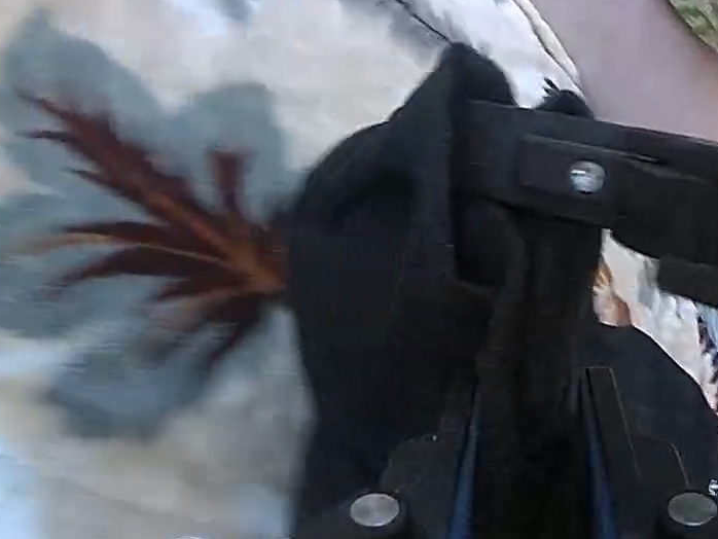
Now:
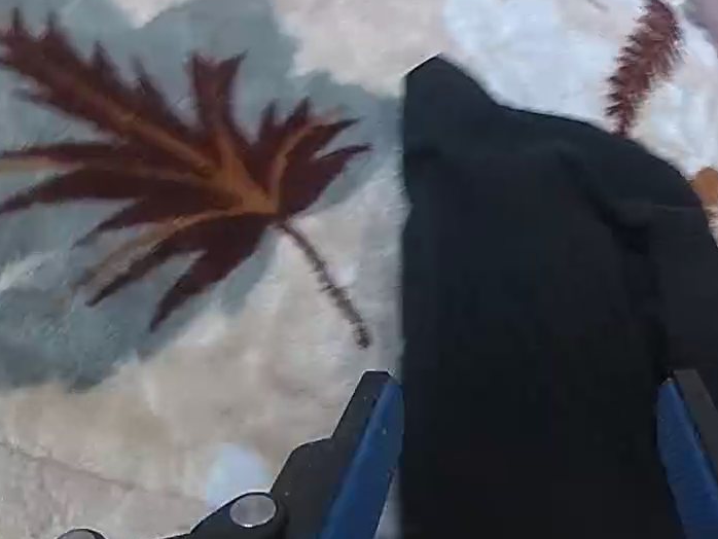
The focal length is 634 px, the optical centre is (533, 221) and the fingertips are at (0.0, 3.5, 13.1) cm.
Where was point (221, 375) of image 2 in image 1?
[250, 430]
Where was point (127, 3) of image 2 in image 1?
[158, 89]
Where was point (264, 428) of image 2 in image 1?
[281, 475]
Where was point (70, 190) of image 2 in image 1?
[122, 265]
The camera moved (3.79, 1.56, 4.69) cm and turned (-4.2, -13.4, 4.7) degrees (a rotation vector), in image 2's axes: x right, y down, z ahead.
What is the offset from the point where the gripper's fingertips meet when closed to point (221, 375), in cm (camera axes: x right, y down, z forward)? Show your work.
Same point in image 1: (250, 430)
Lens distortion: significant, but it mostly cancels in the depth
Corrected for the turn = (250, 430) rotated by (4.2, 13.4, -4.7) degrees = (432, 382)
Parallax in x = 432 - 221 = 211 px
Pixels from centre = 432 - 533 = -101 px
Depth = (focal length · move right - pixels from centre · move ahead) / parallax = (634 · 3.79 - (-101) · 4.69) / 211 = (2402.86 - (-473.69)) / 211 = 2876.55 / 211 = 13.6 cm
Right of the camera ≈ -7.5 cm
Down from the camera ≈ 3.7 cm
Offset = (right, down, depth) - fingertips = (-7.5, 3.7, 13.6) - (0.0, 3.5, 13.1) = (-7.5, 0.2, 0.5) cm
Between the fingers? no
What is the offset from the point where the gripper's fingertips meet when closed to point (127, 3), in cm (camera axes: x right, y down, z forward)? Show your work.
Same point in image 1: (158, 89)
Lens distortion: too large to triangulate
Depth by eye ≈ 14.7 cm
Right of the camera ≈ -11.7 cm
Down from the camera ≈ -6.2 cm
Offset = (right, down, depth) - fingertips = (-11.7, -6.2, 14.7) - (0.0, 3.5, 13.1) = (-11.7, -9.7, 1.6) cm
Between the fingers? no
